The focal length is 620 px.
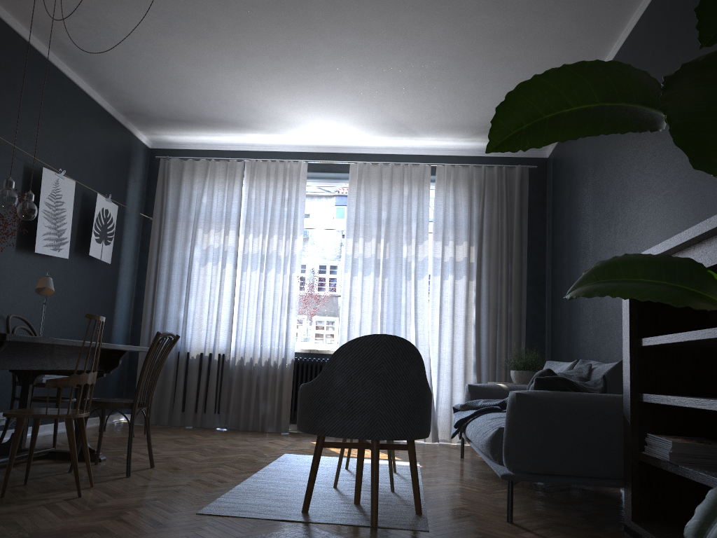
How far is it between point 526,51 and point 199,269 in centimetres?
377

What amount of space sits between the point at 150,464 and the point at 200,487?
0.66 m

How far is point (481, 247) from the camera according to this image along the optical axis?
6177mm

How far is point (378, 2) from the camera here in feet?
13.1

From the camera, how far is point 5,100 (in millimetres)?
4414

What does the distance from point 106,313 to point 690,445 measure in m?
5.25

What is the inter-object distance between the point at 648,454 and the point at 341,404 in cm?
128

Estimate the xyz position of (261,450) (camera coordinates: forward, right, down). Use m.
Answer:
(4.81, -0.75, 1.32)

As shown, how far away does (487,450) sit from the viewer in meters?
3.18

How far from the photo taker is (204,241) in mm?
6438

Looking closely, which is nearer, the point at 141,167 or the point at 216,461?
the point at 216,461

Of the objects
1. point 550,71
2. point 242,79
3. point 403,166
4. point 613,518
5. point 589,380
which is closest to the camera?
point 550,71

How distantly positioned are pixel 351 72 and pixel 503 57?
118cm

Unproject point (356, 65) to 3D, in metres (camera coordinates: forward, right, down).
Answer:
(4.85, -0.02, -1.67)

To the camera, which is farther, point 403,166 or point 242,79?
point 403,166

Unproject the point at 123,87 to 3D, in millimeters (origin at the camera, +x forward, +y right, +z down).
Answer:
(5470, -2070, -1682)

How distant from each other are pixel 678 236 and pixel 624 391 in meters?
0.88

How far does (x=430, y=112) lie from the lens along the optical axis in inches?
222

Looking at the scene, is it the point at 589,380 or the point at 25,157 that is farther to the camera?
the point at 25,157

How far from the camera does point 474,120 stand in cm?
576

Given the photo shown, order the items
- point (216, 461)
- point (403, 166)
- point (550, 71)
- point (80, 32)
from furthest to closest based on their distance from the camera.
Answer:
point (403, 166) → point (80, 32) → point (216, 461) → point (550, 71)

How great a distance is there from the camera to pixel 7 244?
4.50 m

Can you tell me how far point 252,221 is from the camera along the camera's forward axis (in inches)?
254
